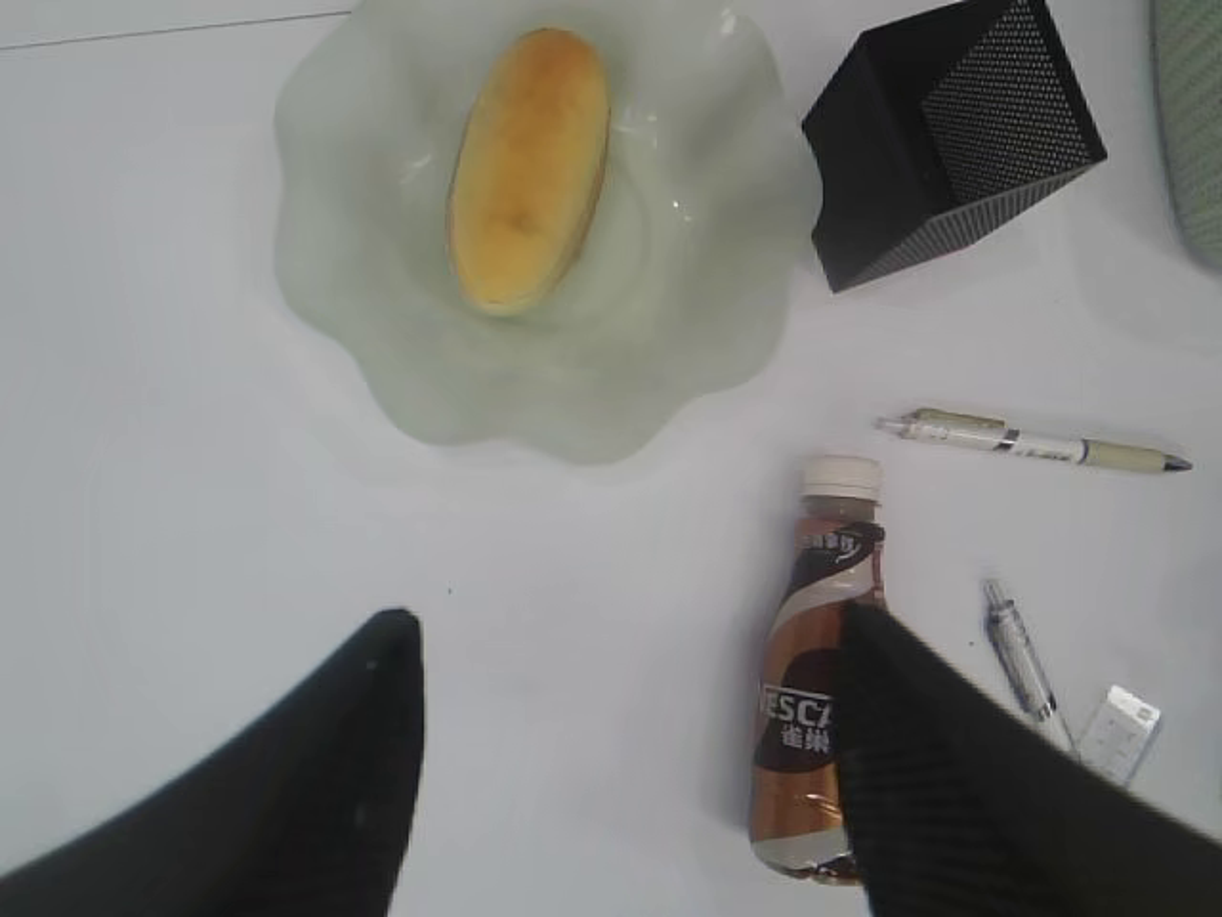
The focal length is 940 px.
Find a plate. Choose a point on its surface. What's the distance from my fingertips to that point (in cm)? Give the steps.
Where the fingertips would meet: at (629, 675), depth ~ 12.0 cm
Plate: at (669, 310), depth ~ 42.0 cm
Forward = object depth - fingertip depth = 42.0 - 12.0 = 30.0 cm
Right of the fingertips ~ 2.4 cm
Down from the fingertips ~ -8.4 cm
Distance = sqrt(forward**2 + right**2 + down**2) = sqrt(30.0**2 + 2.4**2 + (-8.4)**2) = 31.2 cm
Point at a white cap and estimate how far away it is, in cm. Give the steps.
Position in the image: (833, 476)
Edges: (804, 474), (880, 480)
Size in pixels = sqrt((880 - 804)**2 + (480 - 474)**2) = 76 px
Physical size ~ 3.1 cm
Distance = focal length * physical size / size in pixels = 940 * 3.1 / 76 = 38.3 cm
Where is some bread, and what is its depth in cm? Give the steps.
Position in the image: (531, 157)
Edges: (461, 153), (599, 192)
Size in pixels = sqrt((599 - 461)**2 + (192 - 153)**2) = 143 px
Physical size ~ 5.6 cm
Distance = focal length * physical size / size in pixels = 940 * 5.6 / 143 = 36.8 cm
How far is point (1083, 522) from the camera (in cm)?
43.5
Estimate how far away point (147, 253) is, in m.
0.410
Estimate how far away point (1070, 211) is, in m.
0.451
